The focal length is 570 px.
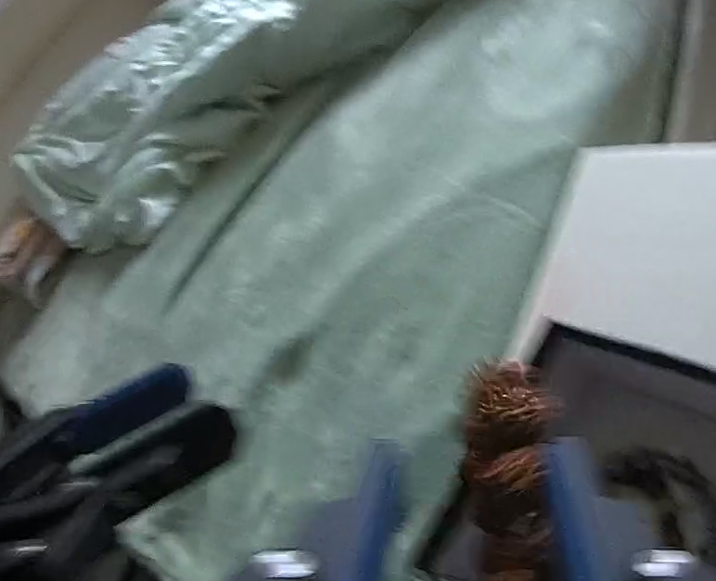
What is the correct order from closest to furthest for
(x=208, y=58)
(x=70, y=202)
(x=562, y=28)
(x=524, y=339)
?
(x=524, y=339) → (x=562, y=28) → (x=208, y=58) → (x=70, y=202)

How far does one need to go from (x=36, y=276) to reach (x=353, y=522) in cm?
130.2

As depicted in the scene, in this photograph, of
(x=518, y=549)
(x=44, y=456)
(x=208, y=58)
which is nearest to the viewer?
(x=518, y=549)

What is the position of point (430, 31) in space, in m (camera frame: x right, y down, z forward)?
(0.069, -0.281, 0.573)

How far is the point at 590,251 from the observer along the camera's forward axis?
0.285 meters

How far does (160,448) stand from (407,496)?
0.176 m

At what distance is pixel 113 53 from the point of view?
4.075 feet

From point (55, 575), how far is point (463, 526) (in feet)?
0.484

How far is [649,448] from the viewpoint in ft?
0.584

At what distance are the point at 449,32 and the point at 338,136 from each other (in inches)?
6.27

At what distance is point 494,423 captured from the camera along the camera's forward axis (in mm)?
125

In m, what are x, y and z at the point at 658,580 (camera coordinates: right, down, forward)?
(0.039, 0.040, 0.062)

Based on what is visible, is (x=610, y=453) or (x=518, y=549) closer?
(x=518, y=549)

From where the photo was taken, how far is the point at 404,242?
0.388m

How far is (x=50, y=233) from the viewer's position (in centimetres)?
118.1

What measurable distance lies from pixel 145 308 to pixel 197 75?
37.7 centimetres

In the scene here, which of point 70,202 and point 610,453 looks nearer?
point 610,453

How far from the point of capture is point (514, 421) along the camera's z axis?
124 mm

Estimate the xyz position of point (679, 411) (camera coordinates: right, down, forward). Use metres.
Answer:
(0.112, 0.043, 0.176)

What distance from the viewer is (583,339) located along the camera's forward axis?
20.4cm

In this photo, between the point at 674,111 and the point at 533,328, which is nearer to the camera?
the point at 533,328

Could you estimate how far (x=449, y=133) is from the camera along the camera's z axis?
0.436m

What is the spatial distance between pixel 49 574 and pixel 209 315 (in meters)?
0.435
